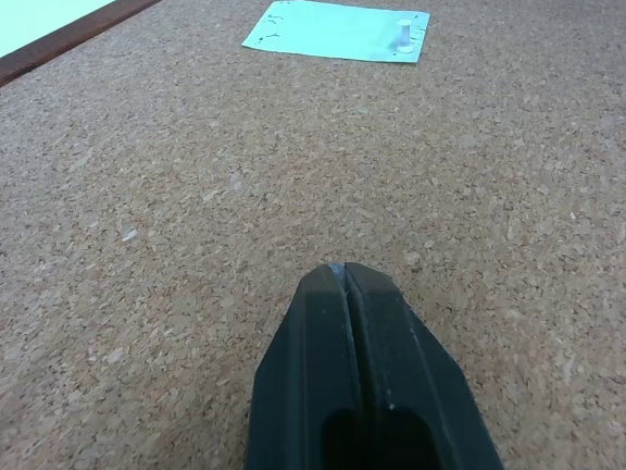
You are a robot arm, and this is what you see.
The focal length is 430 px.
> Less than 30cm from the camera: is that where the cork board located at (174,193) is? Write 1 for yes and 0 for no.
1
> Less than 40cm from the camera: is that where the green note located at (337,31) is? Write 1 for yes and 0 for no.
1
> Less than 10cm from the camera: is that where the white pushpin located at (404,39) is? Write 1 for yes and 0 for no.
0
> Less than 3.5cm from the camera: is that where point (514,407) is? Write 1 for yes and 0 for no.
0
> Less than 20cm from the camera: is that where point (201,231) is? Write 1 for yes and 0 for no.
1
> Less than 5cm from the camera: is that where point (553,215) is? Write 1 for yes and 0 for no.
0
